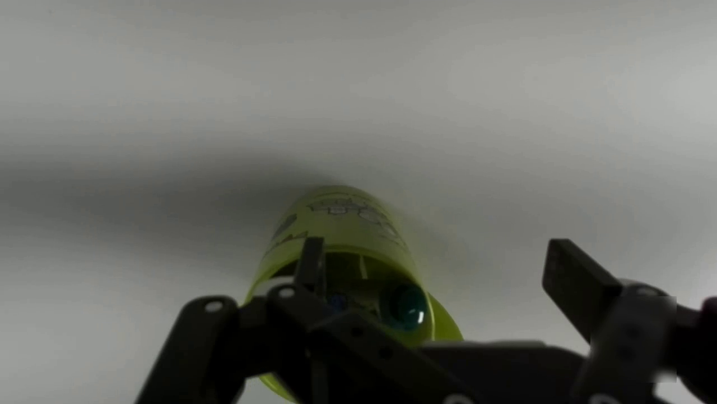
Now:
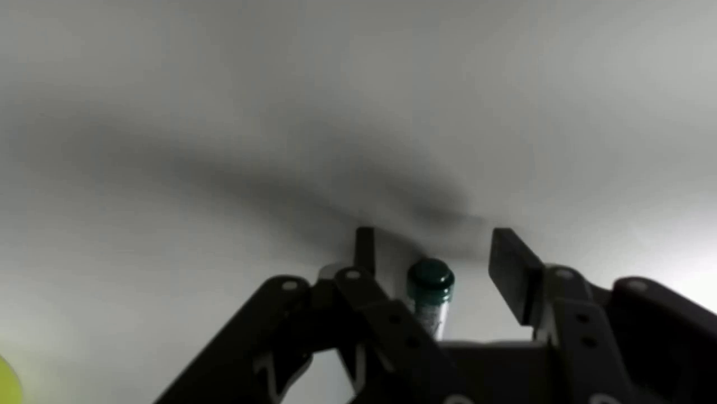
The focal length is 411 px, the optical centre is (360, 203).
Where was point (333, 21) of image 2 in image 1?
[632, 22]
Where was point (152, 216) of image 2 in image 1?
[511, 146]
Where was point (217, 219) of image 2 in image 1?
[546, 147]
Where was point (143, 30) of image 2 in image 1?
[536, 35]
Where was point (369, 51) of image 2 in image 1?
[650, 37]
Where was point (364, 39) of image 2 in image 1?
[647, 30]
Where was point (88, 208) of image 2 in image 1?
[479, 141]
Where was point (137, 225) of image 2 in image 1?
[502, 152]
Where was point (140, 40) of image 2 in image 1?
[533, 40]
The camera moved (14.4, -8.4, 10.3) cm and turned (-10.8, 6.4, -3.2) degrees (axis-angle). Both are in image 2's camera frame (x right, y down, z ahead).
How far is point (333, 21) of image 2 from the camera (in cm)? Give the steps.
In image 1: (632, 22)
Lens distortion: small
Without the rotation = (632, 22) rotated by (10.8, -6.4, 3.2) degrees = (605, -47)
Shift in x = 605 - 333 = 272 px
Pixels from centre = 605 - 360 = 245 px
Depth = (focal length * move right - pixels from centre * move ahead) / shift = (411 * 14.4 - 245 * 10.3) / 272 = (5918.4 - 2523.5) / 272 = 3394.9 / 272 = 12.5 cm
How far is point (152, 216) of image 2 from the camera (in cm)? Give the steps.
In image 1: (511, 146)
Lens distortion: small
Without the rotation = (511, 146) rotated by (10.8, -6.4, 3.2) degrees = (471, 75)
Shift in x = 471 - 152 = 319 px
Pixels from centre = 471 - 360 = 111 px
Depth = (focal length * move right - pixels from centre * move ahead) / shift = (411 * 14.4 - 111 * 10.3) / 319 = (5918.4 - 1143.3) / 319 = 4775.1 / 319 = 15.0 cm
